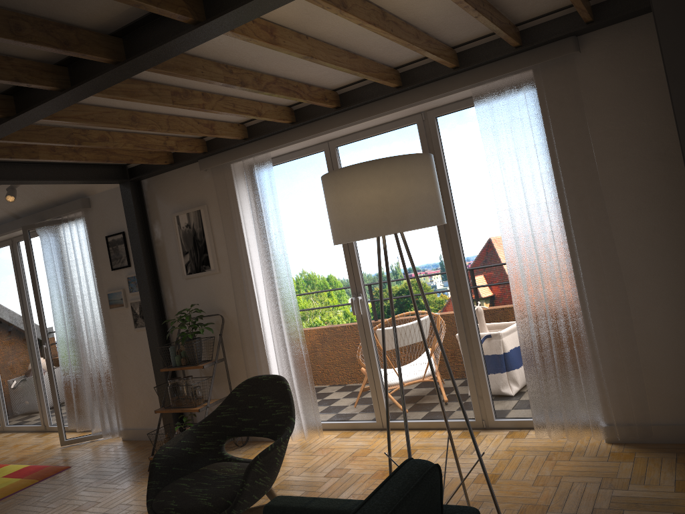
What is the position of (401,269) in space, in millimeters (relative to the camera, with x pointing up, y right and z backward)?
(-276, 434, -4349)

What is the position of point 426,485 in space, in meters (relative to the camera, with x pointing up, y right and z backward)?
(-0.70, 0.23, -1.63)

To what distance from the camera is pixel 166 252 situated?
206 inches

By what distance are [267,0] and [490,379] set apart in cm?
297

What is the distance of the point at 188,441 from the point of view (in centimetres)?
309

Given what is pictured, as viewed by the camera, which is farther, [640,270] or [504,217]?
[504,217]

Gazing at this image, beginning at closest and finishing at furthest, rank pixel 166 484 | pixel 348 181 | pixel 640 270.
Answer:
pixel 348 181, pixel 166 484, pixel 640 270

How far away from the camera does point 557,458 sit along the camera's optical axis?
11.2 feet

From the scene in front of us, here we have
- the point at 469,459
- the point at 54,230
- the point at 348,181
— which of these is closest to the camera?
the point at 348,181

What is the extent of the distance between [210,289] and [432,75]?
8.43ft

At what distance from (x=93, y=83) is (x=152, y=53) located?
1.33ft

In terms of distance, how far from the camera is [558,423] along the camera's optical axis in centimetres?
357

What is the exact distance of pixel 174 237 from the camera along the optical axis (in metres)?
5.19

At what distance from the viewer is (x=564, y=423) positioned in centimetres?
357

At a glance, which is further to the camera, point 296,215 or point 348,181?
point 296,215

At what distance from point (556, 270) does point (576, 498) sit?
127 cm

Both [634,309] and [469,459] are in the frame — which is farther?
[469,459]

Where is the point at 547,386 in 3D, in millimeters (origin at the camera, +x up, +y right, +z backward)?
(-925, 1226, -3545)

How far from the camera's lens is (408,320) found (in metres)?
4.36

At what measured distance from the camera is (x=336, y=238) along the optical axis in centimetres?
230

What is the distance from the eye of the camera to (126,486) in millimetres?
4349

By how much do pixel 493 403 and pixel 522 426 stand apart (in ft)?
0.77

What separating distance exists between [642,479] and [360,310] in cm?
213
